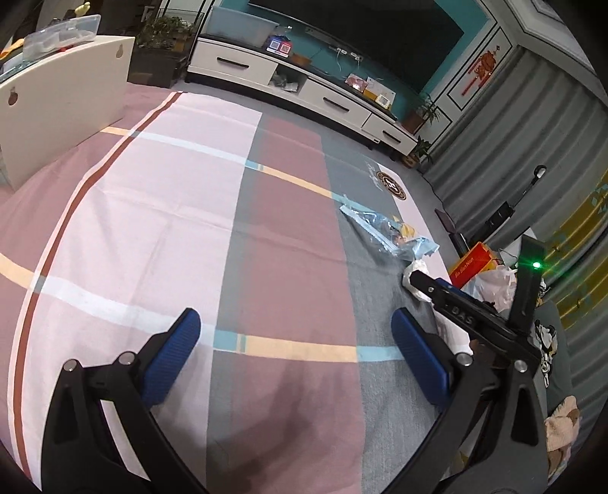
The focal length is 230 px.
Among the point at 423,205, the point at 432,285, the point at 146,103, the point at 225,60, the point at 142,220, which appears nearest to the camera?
the point at 142,220

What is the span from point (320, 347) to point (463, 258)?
4.284ft

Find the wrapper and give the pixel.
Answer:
[387,231]

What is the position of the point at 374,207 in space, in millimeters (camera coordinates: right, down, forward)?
(125, -59, 352)

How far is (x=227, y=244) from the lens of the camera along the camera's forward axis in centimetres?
19.2

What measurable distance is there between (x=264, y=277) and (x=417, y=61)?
230.8cm

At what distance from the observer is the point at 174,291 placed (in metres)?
0.148

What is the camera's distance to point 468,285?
3.108 feet

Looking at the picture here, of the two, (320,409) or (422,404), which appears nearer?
(320,409)

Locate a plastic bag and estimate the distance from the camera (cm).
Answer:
[494, 281], 80.1 cm

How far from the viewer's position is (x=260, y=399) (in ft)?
0.435

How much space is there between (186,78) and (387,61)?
5.319 feet

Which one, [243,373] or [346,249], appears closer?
[243,373]

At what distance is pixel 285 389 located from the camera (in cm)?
14.4

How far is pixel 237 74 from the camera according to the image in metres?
1.273

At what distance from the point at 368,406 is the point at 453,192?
2.576 meters

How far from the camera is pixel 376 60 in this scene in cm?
141.1

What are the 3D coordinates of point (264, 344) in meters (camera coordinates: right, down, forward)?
(-0.022, 0.072, 0.158)

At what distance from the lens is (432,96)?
1684 mm

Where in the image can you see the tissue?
[406, 282]
